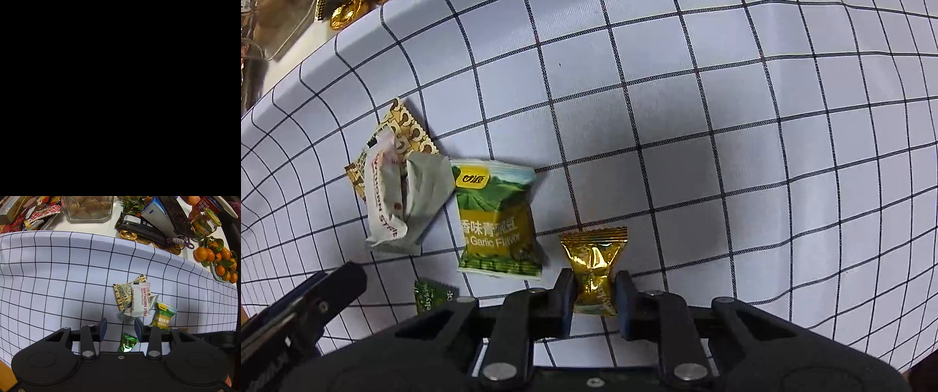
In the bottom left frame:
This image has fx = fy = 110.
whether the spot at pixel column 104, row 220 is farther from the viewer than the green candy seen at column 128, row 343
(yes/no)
Yes.
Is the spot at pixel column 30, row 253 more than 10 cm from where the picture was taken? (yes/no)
Yes.
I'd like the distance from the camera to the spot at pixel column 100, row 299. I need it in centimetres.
21.0 cm.
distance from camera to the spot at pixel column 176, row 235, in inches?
7.6 in.
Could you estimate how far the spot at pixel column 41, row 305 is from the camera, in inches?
7.3 in.
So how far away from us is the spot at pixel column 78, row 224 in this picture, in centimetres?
22.3 cm.
